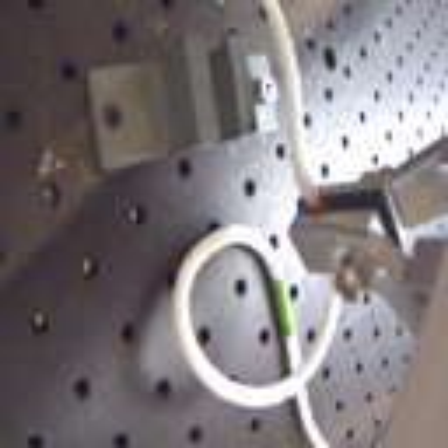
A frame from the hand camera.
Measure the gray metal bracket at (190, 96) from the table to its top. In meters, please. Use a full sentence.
In this pose, the height of the gray metal bracket at (190, 96) is 0.027m.
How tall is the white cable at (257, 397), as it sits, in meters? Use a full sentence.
The white cable at (257, 397) rises 0.022m from the table.
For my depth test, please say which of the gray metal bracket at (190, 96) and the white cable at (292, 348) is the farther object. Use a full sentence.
Depth comparison of the gray metal bracket at (190, 96) and the white cable at (292, 348): the farther is the white cable.
